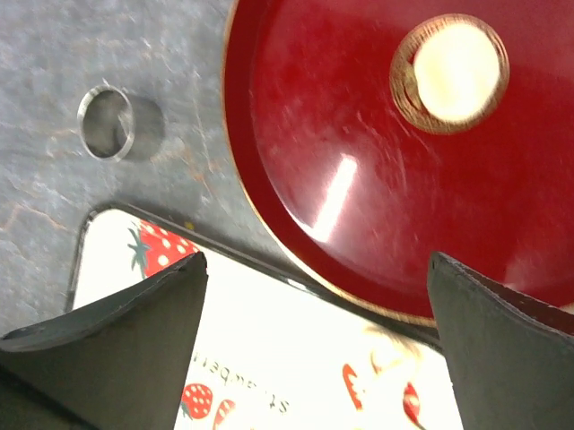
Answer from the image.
I need to know: is the surface at <64, 287> over 200 mm from the camera? (Y/N) -> Y
The surface at <11, 62> or the surface at <554, 232>, which one's closer? Answer in a sentence. -> Of the surface at <554, 232> and the surface at <11, 62>, the lower depth value goes to the surface at <554, 232>.
Say the depth of the surface at <196, 16>. Answer in mm. Answer in a sentence. -> In this image, the depth of the surface at <196, 16> is roughly 316 mm.
Find the distance between the surface at <213, 367> and the camera. Answer in mm. Answer in a sentence. -> In this image, the depth of the surface at <213, 367> is roughly 325 mm.
